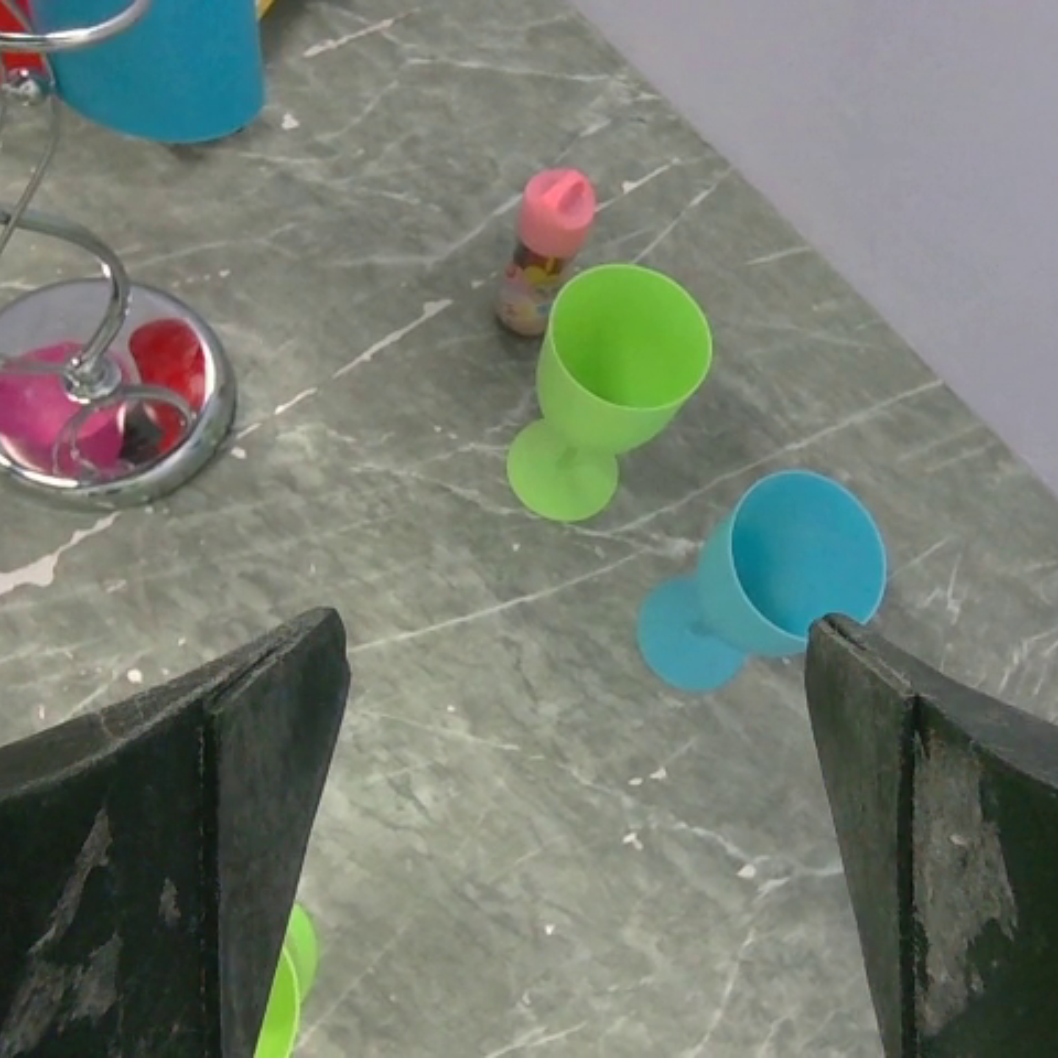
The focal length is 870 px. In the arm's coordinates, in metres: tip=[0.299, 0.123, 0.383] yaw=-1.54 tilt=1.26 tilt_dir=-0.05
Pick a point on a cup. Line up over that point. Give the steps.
Cup: at (624, 358)
Going straight down, the gripper lands at: (443, 781)
Error right in the picture ~ 0.076 m
Error up in the picture ~ 0.221 m
Picture right, in the arm's axes = (cos(yaw), sin(yaw)) = (cos(-1.54), sin(-1.54)) = (0.031, -1.000)
Picture up, in the arm's axes = (-sin(yaw), cos(yaw)) = (1.000, 0.031)
Move = error right * picture right + error up * picture up = 0.076 * (0.031, -1.000) + 0.221 * (1.000, 0.031) = (0.223, -0.069) m
New position = tip + move = (0.299, 0.123) + (0.223, -0.069) = (0.522, 0.054) m
Length of the move = sqrt(0.223**2 + (-0.069)**2) = 0.233 m
Lined up before the move (within 0.02 m)? 0.233 >= 0.02, so no
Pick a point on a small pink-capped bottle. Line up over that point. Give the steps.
Small pink-capped bottle: at (560, 199)
Going straight down, the gripper lands at: (443, 781)
Error right in the picture ~ 0.033 m
Error up in the picture ~ 0.305 m
Picture right, in the arm's axes = (cos(yaw), sin(yaw)) = (cos(-1.54), sin(-1.54)) = (0.031, -1.000)
Picture up, in the arm's axes = (-sin(yaw), cos(yaw)) = (1.000, 0.031)
Move = error right * picture right + error up * picture up = 0.033 * (0.031, -1.000) + 0.305 * (1.000, 0.031) = (0.306, -0.024) m
New position = tip + move = (0.299, 0.123) + (0.306, -0.024) = (0.605, 0.099) m
Length of the move = sqrt(0.306**2 + (-0.024)**2) = 0.307 m
Lined up before the move (within 0.02 m)? 0.307 >= 0.02, so no
